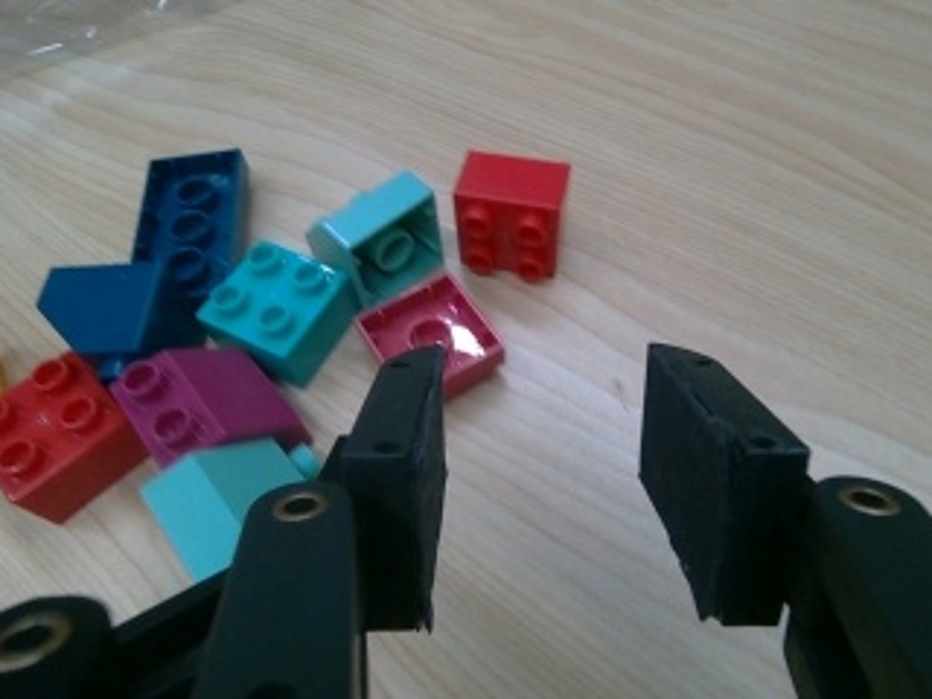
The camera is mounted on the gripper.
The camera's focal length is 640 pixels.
Q1. Looking at the picture, what's the actual width of the red brick at (514, 214), in cm?
A1. Approximately 3.1 centimetres

Q2. distance from camera to the red brick at (514, 214), in cm?
A2. Approximately 18.1 centimetres

Q3. Work out how far the pink brick at (435, 330) is from the camera's viewpoint. I need it in cm.
A3. Approximately 18.3 centimetres

Q4. how far is the red brick at (514, 214) from the pink brick at (435, 330) in real life
I need it in cm.
A4. Approximately 4.0 centimetres

